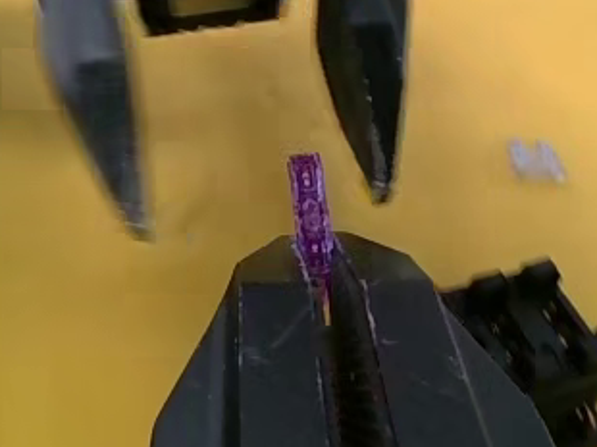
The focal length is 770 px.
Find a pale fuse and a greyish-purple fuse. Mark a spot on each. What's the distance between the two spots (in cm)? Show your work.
Pale fuse: at (536, 157), depth ≈ 27.9 cm
Greyish-purple fuse: at (307, 205), depth ≈ 10.3 cm
Gap in the image plane ≈ 9.7 cm
Depth gap = 27.9 - 10.3 = 17.6 cm
Straight-line distance = √(gap in the image plane² + depth gap²) = √(9.7² + 17.6²) = 20.1 cm
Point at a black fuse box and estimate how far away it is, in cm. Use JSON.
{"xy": [536, 336], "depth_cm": 19.0}
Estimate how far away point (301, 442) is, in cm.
6.1
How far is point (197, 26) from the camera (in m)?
0.199
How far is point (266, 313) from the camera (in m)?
0.074
